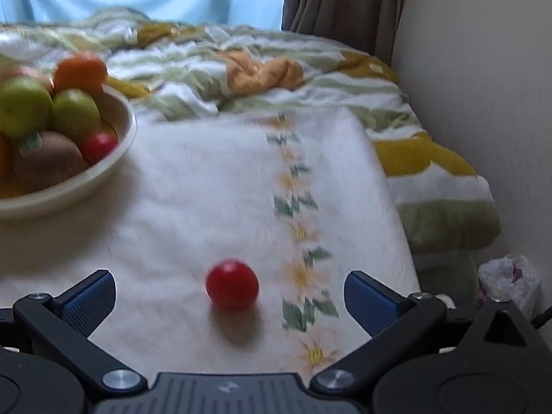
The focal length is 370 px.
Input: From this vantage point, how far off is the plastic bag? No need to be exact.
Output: about 53 cm
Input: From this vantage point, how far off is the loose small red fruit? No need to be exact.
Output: about 20 cm
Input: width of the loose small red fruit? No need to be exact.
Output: about 3 cm
